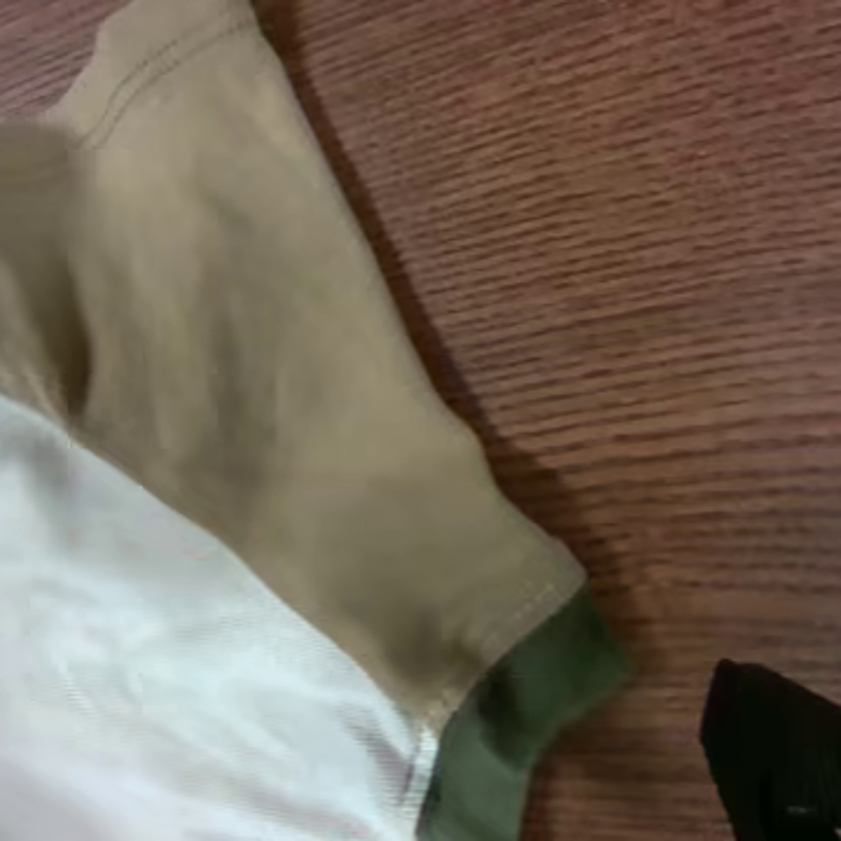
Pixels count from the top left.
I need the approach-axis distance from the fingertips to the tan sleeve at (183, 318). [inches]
approximately 2.7 in

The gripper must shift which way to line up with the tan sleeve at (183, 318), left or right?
left

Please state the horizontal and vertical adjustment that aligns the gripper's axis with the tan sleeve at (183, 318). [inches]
left: 1.4 in / up: 1.1 in

